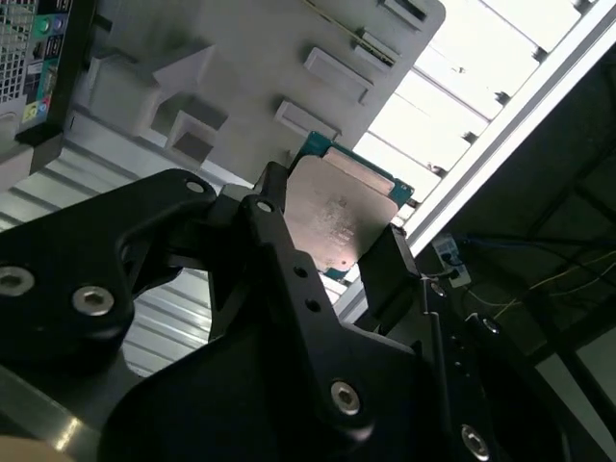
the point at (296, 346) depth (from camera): 6.6 centimetres
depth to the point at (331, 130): 32.4 centimetres
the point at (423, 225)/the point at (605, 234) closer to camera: the point at (423, 225)
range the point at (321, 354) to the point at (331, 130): 27.9 centimetres
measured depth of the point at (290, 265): 8.6 centimetres
